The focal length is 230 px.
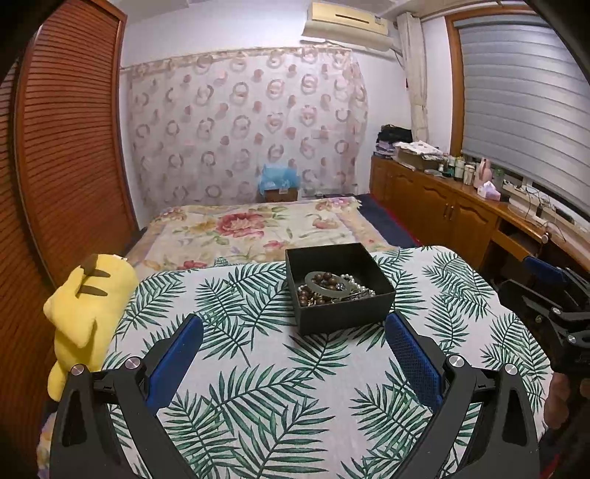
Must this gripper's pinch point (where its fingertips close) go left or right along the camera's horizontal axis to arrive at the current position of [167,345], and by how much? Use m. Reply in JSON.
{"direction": "left", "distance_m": 0.052}

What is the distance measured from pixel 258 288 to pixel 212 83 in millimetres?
2032

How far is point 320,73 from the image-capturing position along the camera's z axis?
1630mm

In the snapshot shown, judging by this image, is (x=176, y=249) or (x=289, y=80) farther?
(x=289, y=80)

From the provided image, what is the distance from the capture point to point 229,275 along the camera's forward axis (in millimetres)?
386

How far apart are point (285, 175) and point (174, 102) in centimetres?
129.4

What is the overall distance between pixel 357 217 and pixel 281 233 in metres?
0.487

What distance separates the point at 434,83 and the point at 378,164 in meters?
1.089

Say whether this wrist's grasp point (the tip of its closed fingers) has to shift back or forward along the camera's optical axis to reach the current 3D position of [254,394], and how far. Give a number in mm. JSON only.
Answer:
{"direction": "forward", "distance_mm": 80}

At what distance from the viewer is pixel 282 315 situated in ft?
1.025

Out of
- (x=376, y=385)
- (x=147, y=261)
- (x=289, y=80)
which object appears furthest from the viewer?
(x=289, y=80)

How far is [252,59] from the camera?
4.795 ft

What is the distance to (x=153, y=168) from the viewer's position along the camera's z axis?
174.7 centimetres

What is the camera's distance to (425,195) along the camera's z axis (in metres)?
1.486

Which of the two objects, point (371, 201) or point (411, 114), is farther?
point (411, 114)

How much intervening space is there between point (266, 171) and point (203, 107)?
2.848 feet

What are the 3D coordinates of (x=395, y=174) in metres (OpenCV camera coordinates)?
(0.917, -0.702, 1.843)

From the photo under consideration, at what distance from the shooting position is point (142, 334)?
0.869 ft

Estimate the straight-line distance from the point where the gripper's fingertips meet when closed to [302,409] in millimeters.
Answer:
147

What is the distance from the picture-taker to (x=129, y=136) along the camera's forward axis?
4.953 ft

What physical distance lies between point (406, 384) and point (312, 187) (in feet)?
7.012

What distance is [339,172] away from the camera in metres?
2.150

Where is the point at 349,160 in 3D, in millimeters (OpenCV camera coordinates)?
(553, -911, 2100)

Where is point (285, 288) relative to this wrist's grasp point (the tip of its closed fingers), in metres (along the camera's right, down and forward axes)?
(-0.015, 0.025, 0.231)

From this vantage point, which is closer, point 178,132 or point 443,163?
point 443,163

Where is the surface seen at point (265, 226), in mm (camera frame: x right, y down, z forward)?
(-155, -134, 1213)

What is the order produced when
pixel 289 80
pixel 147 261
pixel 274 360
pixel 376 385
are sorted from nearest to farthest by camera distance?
pixel 376 385, pixel 274 360, pixel 147 261, pixel 289 80
